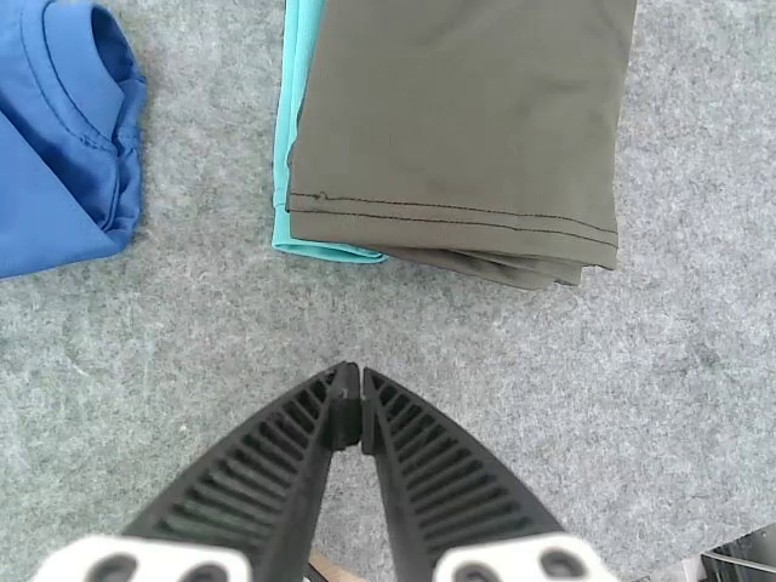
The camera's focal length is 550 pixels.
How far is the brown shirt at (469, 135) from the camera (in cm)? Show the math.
Physical size ≈ 16.1 cm
Endpoints: (277, 121), (615, 147)
Size in pixels = √((615 − 277)² + (147 − 121)²) = 339 px
Distance from the camera = focal length × physical size ÷ size in pixels = 550 × 16.1 ÷ 339 = 26.1 cm
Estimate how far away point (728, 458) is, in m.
0.311
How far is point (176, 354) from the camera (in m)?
0.244
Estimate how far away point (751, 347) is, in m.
0.321
